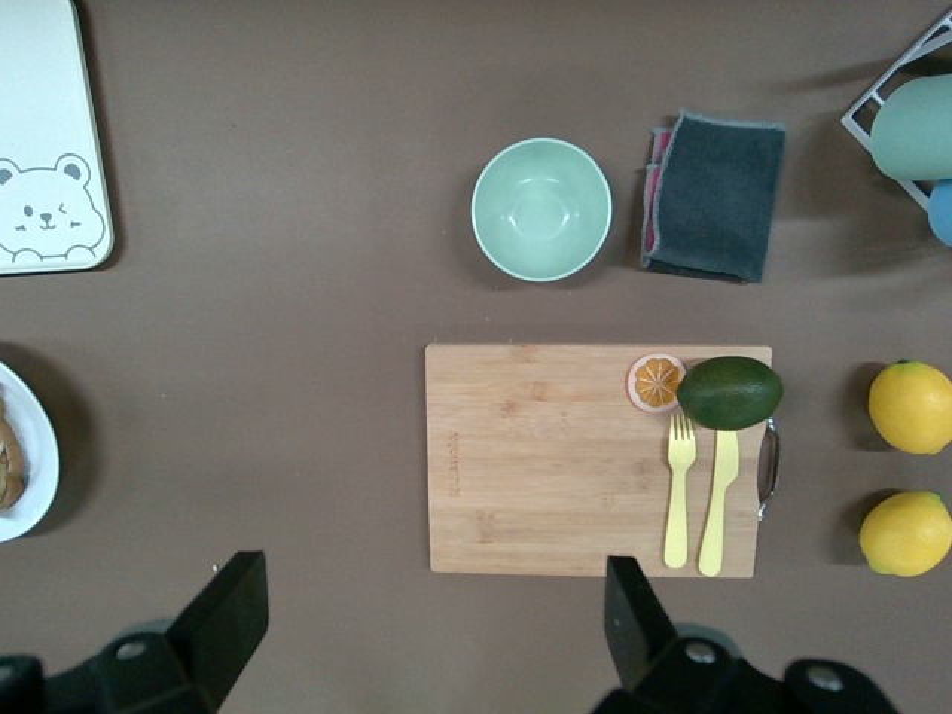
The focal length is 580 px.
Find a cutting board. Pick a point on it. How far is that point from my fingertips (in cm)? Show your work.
Where the fingertips would meet: pixel (441, 569), depth ~ 16.4 cm
Cutting board: pixel (551, 445), depth ~ 56.9 cm
Ahead = object depth - fingertip depth = 56.9 - 16.4 = 40.5 cm
Right of the fingertips ~ 8.1 cm
Down from the fingertips ~ 2.5 cm
Total distance = sqrt(ahead**2 + right**2 + down**2) = sqrt(40.5**2 + 8.1**2 + 2.5**2) = 41.4 cm
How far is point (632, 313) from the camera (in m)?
0.56
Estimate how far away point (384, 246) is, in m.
0.56
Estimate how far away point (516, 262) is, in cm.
52.8
